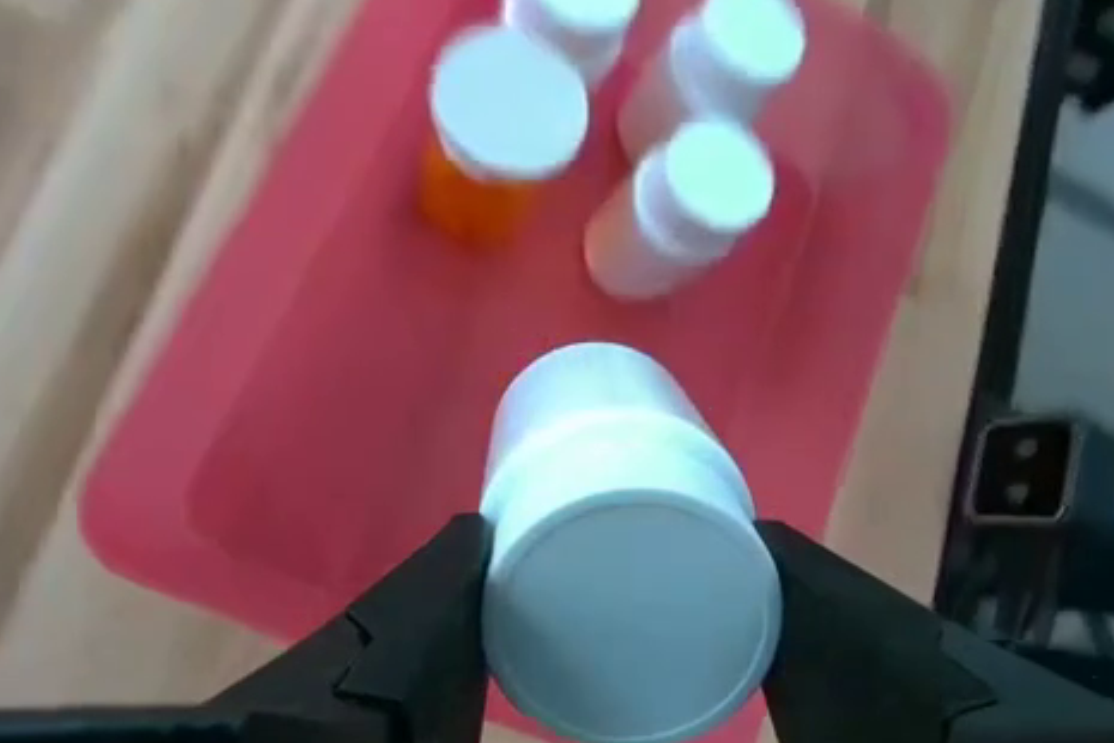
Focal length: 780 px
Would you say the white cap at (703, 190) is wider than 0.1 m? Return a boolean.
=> false
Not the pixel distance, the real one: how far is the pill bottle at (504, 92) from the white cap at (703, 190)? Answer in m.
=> The distance is about 0.066 m.
